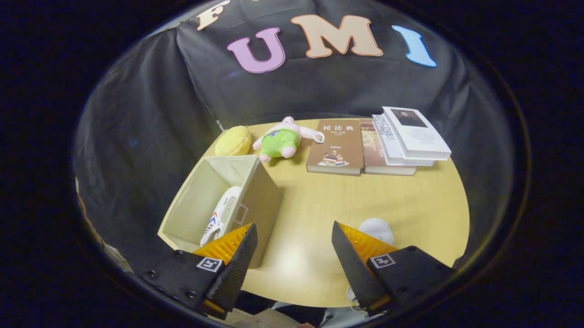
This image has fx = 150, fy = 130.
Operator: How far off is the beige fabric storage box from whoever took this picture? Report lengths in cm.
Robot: 32.3 cm
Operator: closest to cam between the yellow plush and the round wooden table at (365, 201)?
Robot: The round wooden table
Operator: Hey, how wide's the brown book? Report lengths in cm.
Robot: 16.7 cm
